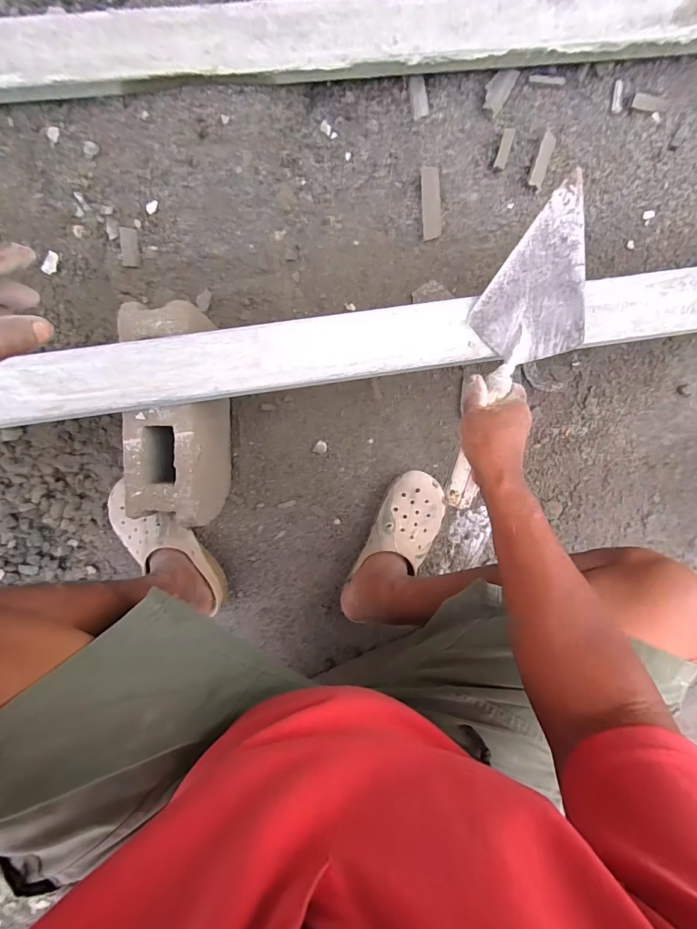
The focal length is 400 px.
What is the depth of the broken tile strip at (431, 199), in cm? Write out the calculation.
Edges: (430, 166), (432, 241)
Physical size ≈ 12.4 cm
Size in pixels = √((432 − 430)² + (241 − 166)²) = 75 px
Distance from the camera = focal length × physical size ÷ size in pixels = 400 × 12.4 ÷ 75 = 66.1 cm
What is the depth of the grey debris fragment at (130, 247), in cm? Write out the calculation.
Edges: (127, 227), (131, 268)
Physical size ≈ 6.9 cm
Size in pixels = √((131 − 127)² + (268 − 227)²) = 41 px
Distance from the camera = focal length × physical size ÷ size in pixels = 400 × 6.9 ÷ 41 = 67.3 cm
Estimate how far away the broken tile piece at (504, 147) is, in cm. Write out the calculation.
Edges: (510, 127), (497, 170)
Physical size ≈ 7.4 cm
Size in pixels = √((510 − 497)² + (170 − 127)²) = 45 px
Distance from the camera = focal length × physical size ÷ size in pixels = 400 × 7.4 ÷ 45 = 65.8 cm
